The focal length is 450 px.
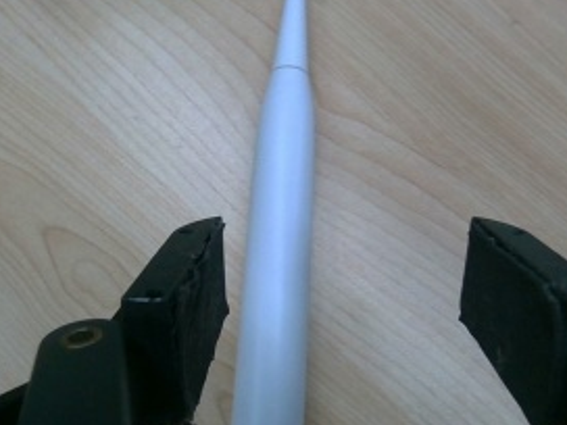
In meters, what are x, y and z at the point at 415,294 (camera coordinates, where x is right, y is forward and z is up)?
(0.054, 0.180, -0.033)

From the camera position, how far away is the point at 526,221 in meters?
0.187

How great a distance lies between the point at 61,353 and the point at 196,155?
139 mm

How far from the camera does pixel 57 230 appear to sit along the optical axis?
19.0 cm

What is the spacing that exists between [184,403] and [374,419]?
118 millimetres

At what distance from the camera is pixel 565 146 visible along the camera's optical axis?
195 mm

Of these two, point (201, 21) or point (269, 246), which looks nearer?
point (269, 246)

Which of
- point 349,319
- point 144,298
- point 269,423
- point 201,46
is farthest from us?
point 201,46

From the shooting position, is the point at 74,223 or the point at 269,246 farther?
the point at 74,223

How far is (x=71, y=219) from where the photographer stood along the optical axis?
0.191m

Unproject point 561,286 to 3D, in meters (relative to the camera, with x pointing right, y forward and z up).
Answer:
(0.044, 0.069, -0.012)

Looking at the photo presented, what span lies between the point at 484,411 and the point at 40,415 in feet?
0.539

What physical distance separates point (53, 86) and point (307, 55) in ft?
0.374

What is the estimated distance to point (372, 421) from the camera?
16.9 cm

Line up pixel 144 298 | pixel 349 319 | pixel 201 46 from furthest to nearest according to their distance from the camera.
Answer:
pixel 201 46 > pixel 349 319 > pixel 144 298

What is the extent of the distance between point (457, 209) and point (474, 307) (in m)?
0.102

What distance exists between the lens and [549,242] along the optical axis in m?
0.184

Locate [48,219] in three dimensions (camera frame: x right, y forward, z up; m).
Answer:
(-0.096, 0.191, -0.003)

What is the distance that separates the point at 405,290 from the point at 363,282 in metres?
0.017

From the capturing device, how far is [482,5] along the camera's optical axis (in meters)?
0.213

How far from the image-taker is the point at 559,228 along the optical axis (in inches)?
7.31

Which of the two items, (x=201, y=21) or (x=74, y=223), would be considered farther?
(x=201, y=21)

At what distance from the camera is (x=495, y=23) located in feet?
0.691
